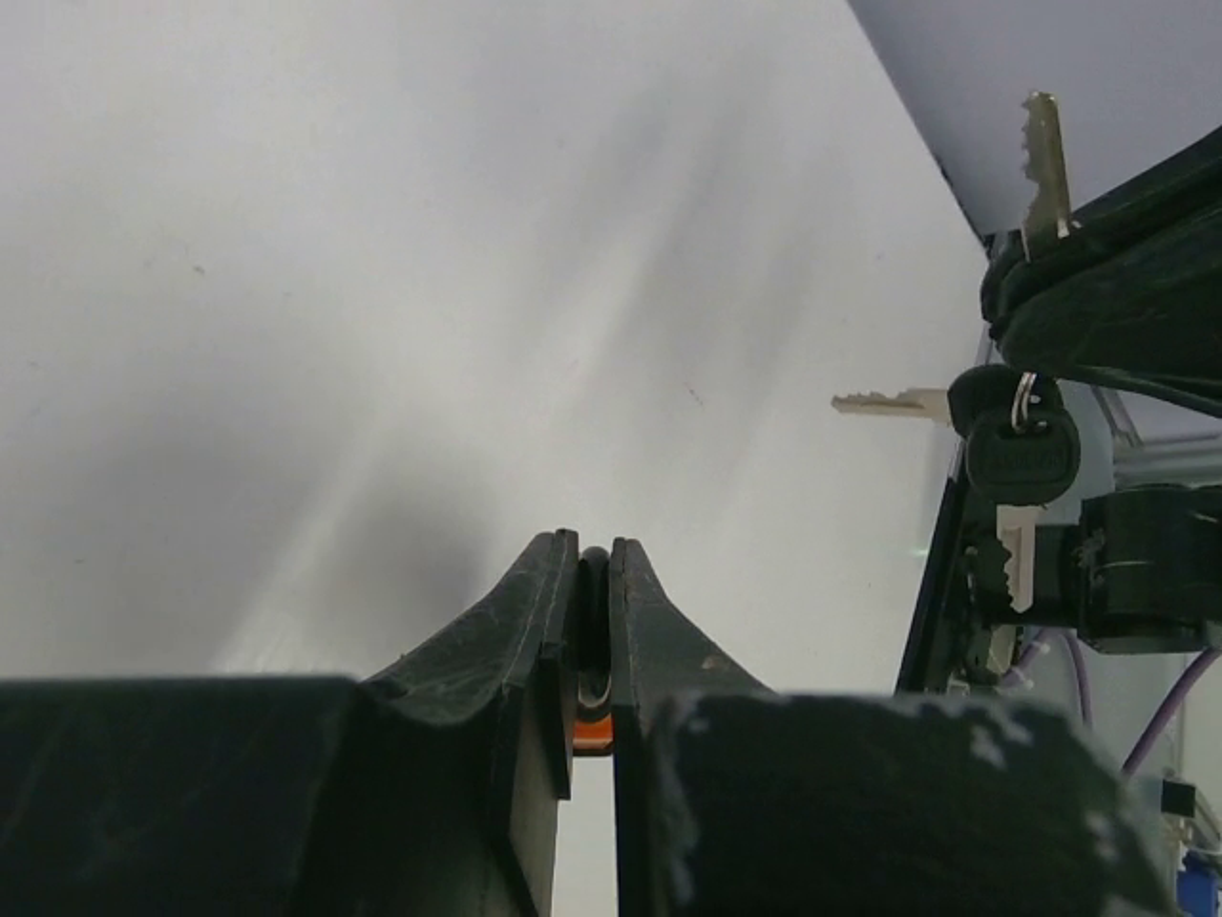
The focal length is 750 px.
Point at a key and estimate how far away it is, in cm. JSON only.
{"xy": [1051, 214], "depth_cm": 12.8}
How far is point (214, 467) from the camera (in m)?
0.20
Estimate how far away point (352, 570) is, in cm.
22.0
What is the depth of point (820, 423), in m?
0.39
